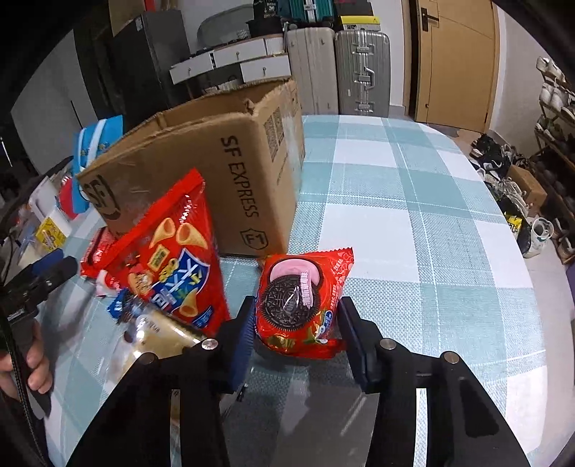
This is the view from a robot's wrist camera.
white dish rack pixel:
white dish rack not visible
